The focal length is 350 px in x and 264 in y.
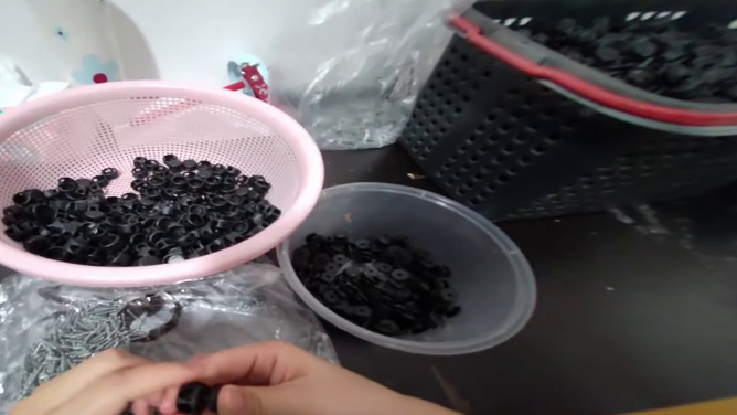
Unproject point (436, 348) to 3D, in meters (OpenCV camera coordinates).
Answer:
(0.037, 0.110, 0.228)

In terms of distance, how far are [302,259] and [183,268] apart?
0.13 metres

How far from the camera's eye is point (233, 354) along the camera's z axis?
0.548ft

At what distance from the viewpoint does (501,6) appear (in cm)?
43.2

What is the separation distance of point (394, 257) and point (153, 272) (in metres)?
0.22

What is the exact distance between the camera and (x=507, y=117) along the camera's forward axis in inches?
14.57

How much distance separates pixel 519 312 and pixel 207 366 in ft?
0.65

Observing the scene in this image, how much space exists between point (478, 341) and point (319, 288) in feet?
0.35

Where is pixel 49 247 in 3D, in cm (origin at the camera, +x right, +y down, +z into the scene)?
(-21.9, 3.6, 18.5)

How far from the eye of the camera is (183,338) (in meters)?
0.22

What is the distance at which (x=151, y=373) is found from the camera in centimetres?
12.2

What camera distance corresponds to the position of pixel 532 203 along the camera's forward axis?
41.4cm

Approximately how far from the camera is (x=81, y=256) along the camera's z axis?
18.6 cm

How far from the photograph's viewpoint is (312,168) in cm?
28.2

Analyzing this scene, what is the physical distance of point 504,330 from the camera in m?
0.25

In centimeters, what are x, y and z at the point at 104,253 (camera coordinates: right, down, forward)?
(-18.4, 4.3, 20.3)
